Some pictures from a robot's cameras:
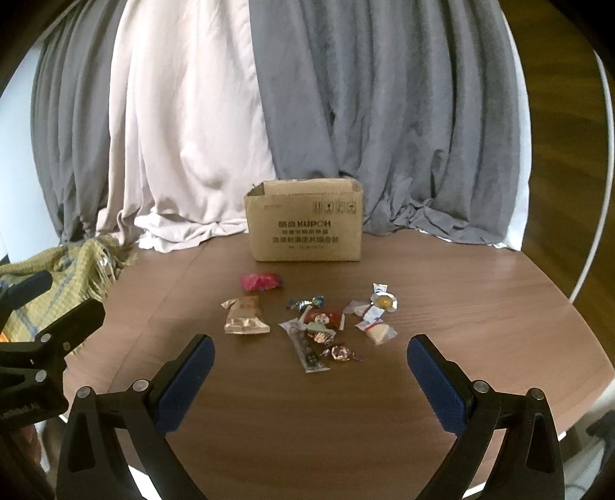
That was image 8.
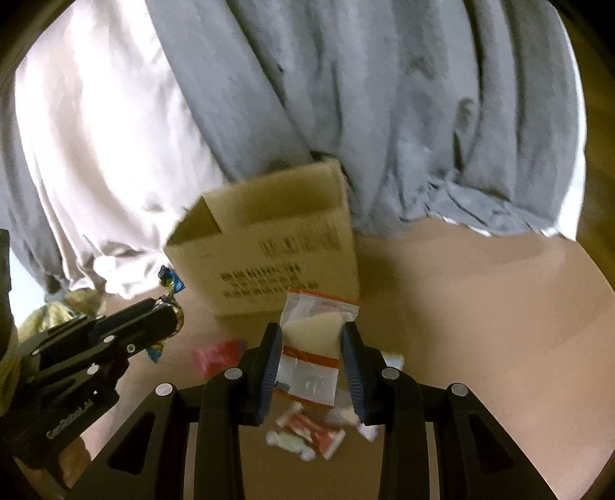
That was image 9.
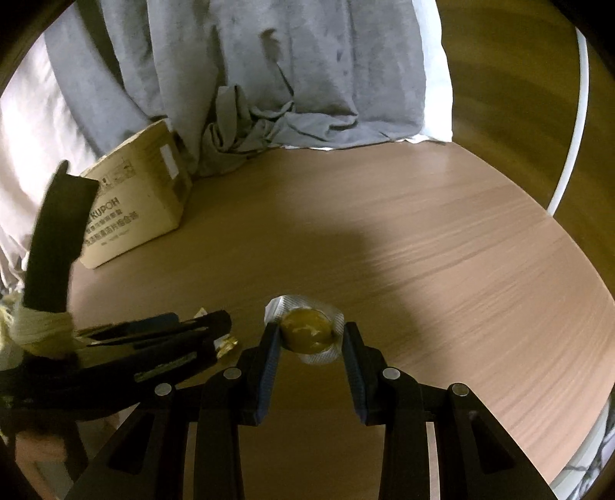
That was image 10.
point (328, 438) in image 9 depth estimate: 0.188m.
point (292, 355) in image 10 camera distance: 0.174m.
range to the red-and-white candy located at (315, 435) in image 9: 0.189m.
